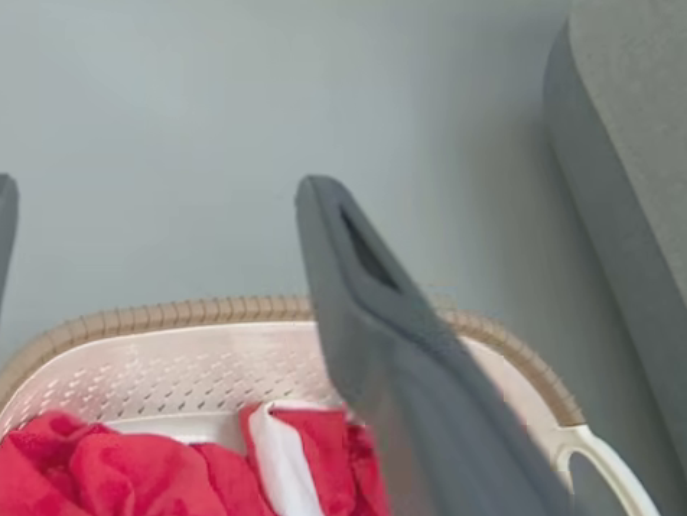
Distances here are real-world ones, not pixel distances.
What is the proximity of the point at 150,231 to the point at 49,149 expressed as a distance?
0.276 feet

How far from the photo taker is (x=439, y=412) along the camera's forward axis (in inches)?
3.07

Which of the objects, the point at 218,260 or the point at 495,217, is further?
the point at 495,217

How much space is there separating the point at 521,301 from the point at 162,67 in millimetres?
303

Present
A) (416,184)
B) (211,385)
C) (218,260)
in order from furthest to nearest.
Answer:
(416,184)
(218,260)
(211,385)

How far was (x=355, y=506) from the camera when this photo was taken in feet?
1.22

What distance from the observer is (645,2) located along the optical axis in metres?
0.45

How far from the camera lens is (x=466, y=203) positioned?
0.57 metres

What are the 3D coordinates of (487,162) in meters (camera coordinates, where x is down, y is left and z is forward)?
(-0.076, -0.108, 0.598)

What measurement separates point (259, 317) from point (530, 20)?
0.52m

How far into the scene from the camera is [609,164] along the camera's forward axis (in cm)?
48.7

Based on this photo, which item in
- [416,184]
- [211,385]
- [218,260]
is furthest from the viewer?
[416,184]

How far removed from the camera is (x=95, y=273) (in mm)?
408

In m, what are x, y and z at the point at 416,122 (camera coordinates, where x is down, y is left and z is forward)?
(-0.107, -0.056, 0.581)

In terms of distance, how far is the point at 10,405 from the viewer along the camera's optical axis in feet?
0.81

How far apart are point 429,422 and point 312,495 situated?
11.81 inches

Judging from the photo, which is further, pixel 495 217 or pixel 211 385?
pixel 495 217

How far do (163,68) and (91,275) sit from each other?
0.17 metres

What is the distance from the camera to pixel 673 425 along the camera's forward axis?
1.600 ft

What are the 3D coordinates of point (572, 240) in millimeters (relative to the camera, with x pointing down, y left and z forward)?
(-16, -167, 605)

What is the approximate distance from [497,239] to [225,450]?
11.45 inches

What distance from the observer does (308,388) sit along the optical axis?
38.9cm

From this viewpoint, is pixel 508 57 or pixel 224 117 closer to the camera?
pixel 224 117
